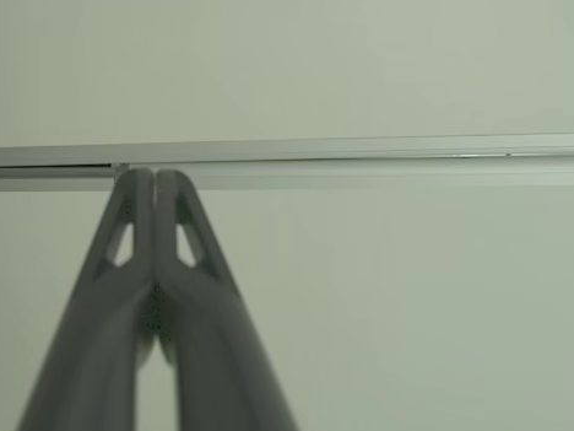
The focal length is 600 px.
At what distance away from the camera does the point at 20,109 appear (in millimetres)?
669

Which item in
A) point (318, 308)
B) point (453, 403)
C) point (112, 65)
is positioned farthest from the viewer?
point (453, 403)

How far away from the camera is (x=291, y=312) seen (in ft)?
3.070

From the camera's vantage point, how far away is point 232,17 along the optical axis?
0.667 metres

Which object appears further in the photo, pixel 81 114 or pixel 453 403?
pixel 453 403

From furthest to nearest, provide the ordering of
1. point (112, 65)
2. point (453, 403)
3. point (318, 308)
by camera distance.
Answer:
point (453, 403)
point (318, 308)
point (112, 65)

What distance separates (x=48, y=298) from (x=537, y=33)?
721 mm

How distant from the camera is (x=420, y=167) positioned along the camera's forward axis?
0.829 meters

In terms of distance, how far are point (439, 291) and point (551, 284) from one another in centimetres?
17.1

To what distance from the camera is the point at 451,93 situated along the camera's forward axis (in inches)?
31.27

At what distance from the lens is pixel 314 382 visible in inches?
40.43

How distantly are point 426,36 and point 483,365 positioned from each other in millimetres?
578

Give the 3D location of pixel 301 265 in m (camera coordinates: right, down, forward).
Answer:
(0.020, 0.068, 0.891)

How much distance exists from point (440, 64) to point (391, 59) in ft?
0.208

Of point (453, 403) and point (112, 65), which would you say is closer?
point (112, 65)

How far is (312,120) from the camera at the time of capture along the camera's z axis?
2.528 ft

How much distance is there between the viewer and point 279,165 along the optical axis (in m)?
0.787

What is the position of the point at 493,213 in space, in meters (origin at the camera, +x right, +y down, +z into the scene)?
(0.283, -0.009, 0.907)

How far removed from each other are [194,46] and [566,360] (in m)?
0.814

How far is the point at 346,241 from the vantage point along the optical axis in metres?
0.881

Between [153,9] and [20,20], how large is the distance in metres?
0.150

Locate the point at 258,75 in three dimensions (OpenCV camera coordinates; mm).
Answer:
(-32, -169, 716)

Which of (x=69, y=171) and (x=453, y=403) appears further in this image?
(x=453, y=403)
